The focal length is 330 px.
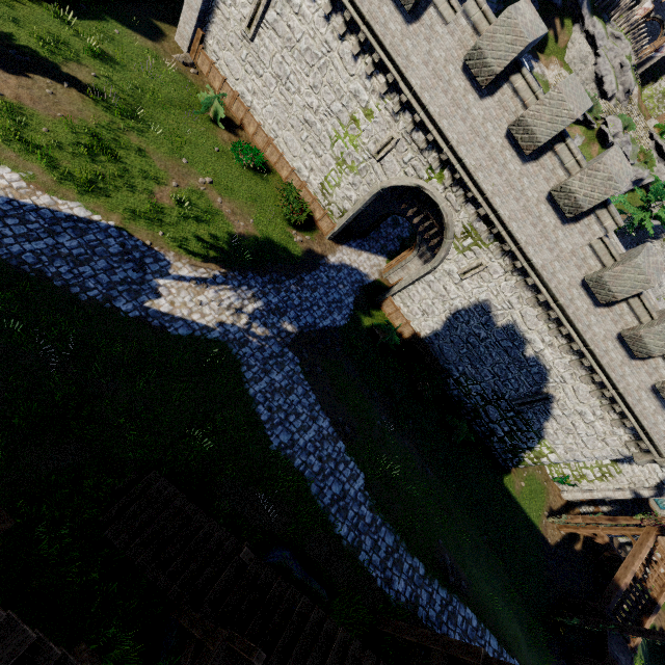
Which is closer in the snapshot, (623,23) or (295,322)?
(295,322)

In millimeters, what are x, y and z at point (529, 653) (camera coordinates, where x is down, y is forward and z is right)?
(14747, 15297, 9059)

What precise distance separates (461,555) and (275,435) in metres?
10.5

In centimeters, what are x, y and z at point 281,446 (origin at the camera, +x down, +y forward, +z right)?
(433, 1265, -196)

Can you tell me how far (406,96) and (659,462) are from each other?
70.0ft

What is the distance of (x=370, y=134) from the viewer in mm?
16156

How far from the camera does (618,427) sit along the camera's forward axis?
1736cm

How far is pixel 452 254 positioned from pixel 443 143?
5.11 metres

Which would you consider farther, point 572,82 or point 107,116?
point 107,116

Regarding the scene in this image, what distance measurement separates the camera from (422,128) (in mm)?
14930

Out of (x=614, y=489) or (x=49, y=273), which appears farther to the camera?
(x=614, y=489)

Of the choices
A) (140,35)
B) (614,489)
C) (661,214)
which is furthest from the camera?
(661,214)

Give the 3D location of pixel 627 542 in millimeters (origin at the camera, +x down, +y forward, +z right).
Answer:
(17877, 28250, 25028)

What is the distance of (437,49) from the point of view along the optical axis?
12883mm

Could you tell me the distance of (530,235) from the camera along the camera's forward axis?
14.5 m

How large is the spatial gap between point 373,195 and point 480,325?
29.9ft

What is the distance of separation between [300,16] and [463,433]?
23020 mm

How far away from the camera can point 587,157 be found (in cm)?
3544

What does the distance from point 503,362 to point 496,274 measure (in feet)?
17.3

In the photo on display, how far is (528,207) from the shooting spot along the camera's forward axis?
1402cm

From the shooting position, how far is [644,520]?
19656mm

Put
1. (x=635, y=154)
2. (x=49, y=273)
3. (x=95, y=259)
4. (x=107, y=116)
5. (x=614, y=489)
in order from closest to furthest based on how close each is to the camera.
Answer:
(x=49, y=273) → (x=95, y=259) → (x=107, y=116) → (x=614, y=489) → (x=635, y=154)

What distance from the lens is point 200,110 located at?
57.9 feet
